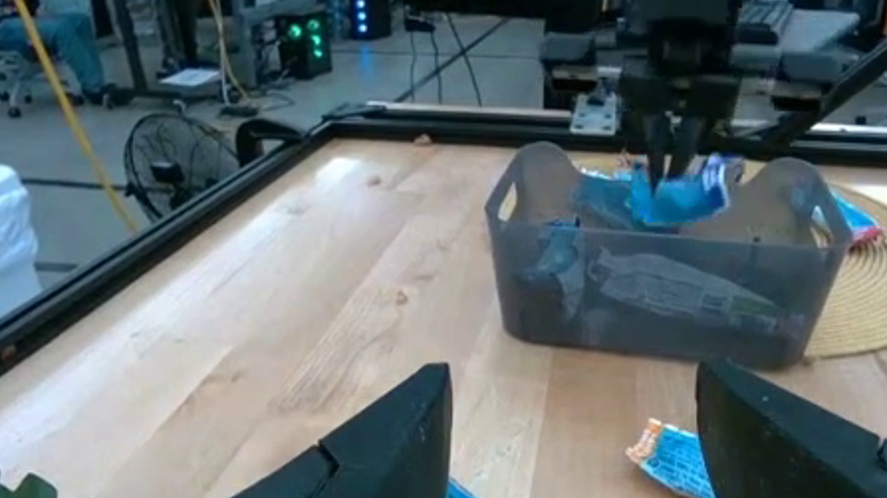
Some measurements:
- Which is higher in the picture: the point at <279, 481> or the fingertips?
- The fingertips
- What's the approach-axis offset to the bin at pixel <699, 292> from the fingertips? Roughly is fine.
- 0.23 meters
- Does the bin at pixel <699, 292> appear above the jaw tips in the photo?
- Yes
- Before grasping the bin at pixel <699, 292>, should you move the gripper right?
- Yes
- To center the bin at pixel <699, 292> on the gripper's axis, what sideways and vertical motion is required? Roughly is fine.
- Right: 0.09 meters / down: 0.08 meters
